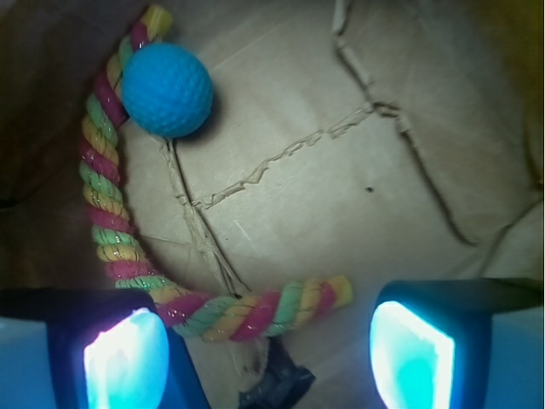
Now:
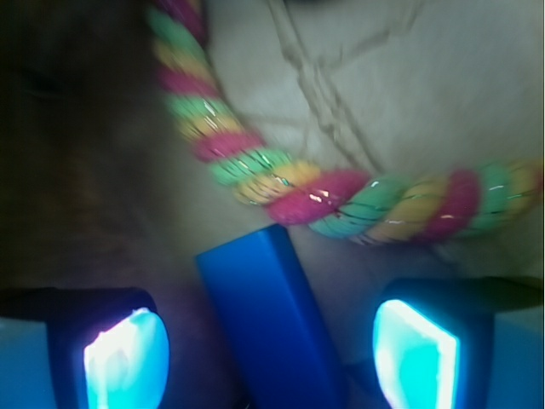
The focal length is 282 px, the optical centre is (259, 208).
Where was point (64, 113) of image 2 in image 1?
[17, 223]
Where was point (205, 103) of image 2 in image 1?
[115, 234]
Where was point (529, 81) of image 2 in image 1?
[342, 216]
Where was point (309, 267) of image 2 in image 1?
[189, 348]
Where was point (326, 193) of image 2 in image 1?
[176, 312]
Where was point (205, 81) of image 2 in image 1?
[117, 216]
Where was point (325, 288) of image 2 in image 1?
[201, 363]
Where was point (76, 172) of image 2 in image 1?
[24, 270]
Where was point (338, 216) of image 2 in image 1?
[184, 325]
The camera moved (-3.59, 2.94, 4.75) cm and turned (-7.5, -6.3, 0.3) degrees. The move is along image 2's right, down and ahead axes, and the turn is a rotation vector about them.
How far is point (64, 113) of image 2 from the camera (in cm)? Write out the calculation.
Match in image 1: (17, 223)
Lens distortion: too large to triangulate
Depth ≈ 11.6 cm
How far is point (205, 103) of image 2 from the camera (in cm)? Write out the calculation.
Match in image 1: (115, 234)
Lens distortion: small
With the camera's turn undone = (115, 234) rotated by (7.5, 6.3, -0.3) degrees = (153, 197)
Parallax in y = 197 − 103 = 94 px
Pixels from centre = 197 − 208 = -11 px
Depth = (focal length × move down − pixels from centre × move ahead) ÷ parallax = (282 × 2.94 − (-11) × 4.75) ÷ 94 = (829.08 − (-52.25)) ÷ 94 = 881.33 ÷ 94 = 9.4 cm
